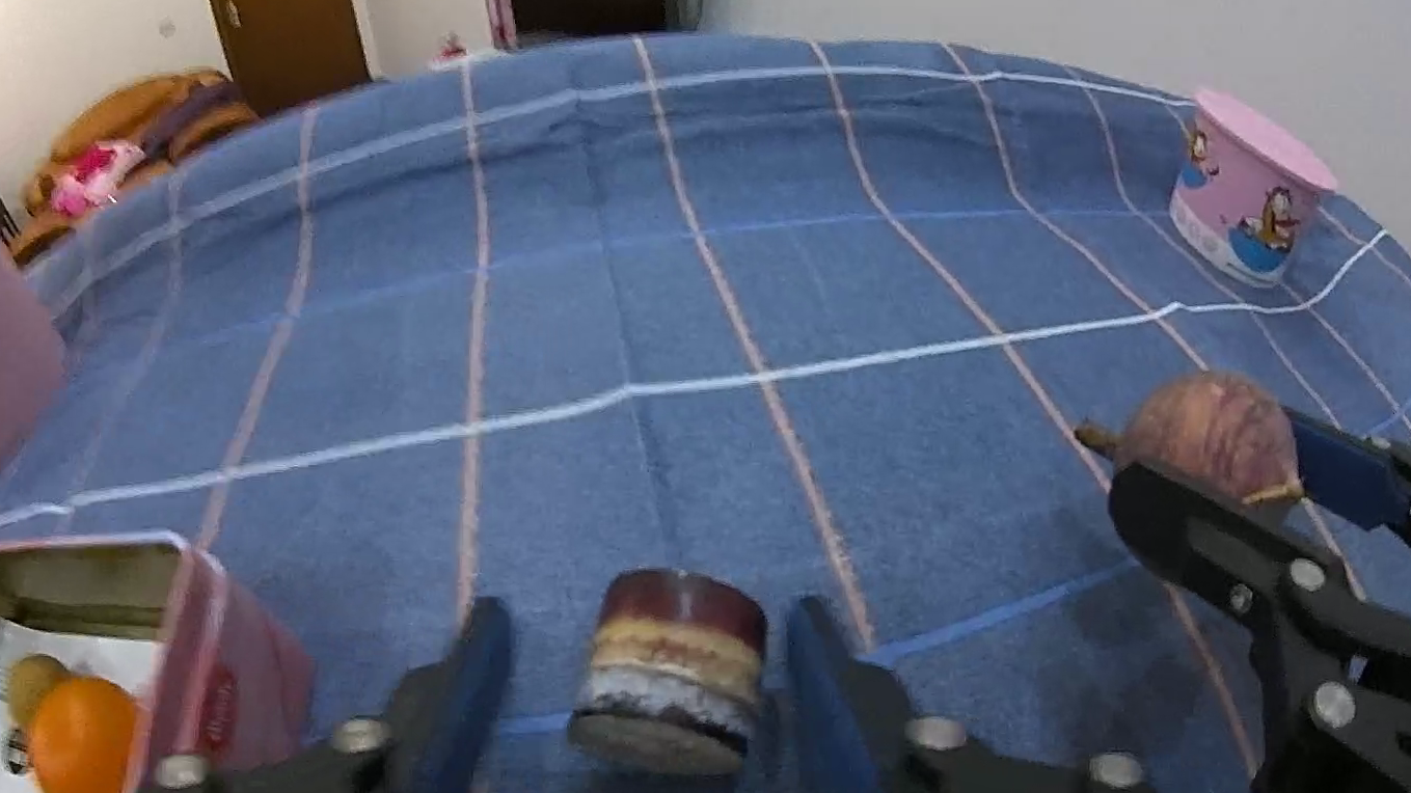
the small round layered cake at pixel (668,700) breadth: 3 centimetres.
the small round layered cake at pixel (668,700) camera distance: 10 centimetres.
